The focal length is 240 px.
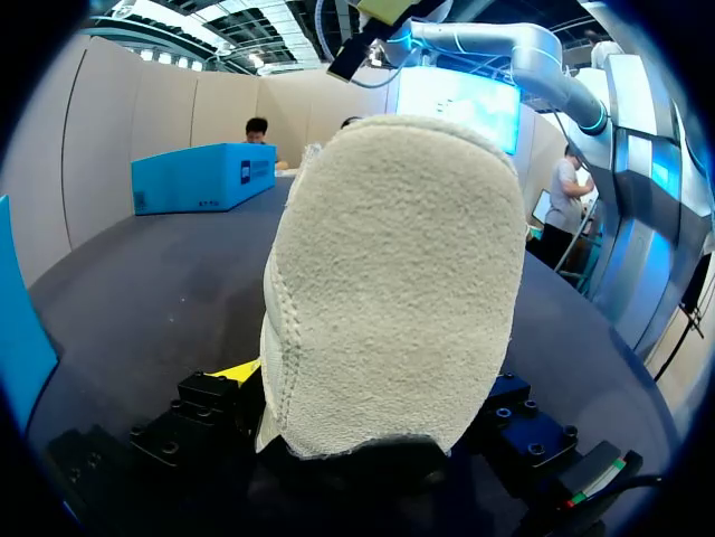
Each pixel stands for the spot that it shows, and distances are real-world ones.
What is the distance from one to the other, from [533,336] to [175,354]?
0.294m

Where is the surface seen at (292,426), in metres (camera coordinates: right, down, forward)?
(-0.017, 0.041, 0.052)

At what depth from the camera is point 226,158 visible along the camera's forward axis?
0.365 metres

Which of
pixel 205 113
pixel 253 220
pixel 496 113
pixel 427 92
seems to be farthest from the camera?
pixel 205 113

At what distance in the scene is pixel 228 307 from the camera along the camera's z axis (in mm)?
170

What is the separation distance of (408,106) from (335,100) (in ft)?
2.596

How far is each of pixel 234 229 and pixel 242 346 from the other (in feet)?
0.811

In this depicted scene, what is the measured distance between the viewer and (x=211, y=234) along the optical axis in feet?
0.994

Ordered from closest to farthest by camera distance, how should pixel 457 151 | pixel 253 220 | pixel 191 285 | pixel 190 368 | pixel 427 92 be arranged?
pixel 457 151, pixel 190 368, pixel 191 285, pixel 253 220, pixel 427 92

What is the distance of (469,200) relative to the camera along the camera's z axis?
42mm

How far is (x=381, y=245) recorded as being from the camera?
44mm

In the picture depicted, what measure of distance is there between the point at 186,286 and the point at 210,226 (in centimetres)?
19.4

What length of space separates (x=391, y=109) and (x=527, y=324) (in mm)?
2380

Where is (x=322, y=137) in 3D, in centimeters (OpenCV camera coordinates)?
(-33.8, -139.7, 211.6)

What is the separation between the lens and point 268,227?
1.134ft

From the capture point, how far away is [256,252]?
264 mm

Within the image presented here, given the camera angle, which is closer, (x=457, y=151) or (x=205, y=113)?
(x=457, y=151)

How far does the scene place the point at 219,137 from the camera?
1.895 meters

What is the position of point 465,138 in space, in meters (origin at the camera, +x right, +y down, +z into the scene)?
(0.024, -0.030, 0.042)

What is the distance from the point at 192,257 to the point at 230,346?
0.164 metres

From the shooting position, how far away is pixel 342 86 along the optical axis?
1.839 meters

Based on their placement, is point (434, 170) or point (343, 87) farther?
point (343, 87)

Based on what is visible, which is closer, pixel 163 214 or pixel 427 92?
pixel 163 214
